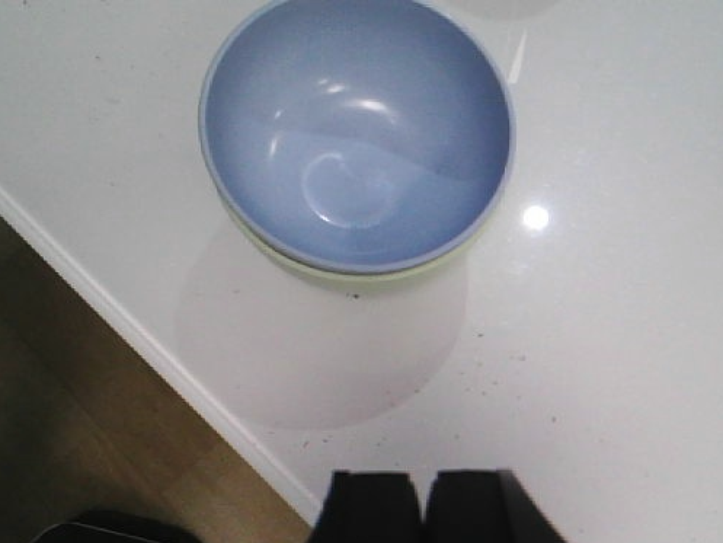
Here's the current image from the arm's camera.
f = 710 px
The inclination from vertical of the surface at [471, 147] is 34°.
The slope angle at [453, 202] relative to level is 46°.
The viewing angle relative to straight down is 27°.
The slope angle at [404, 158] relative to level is 20°.
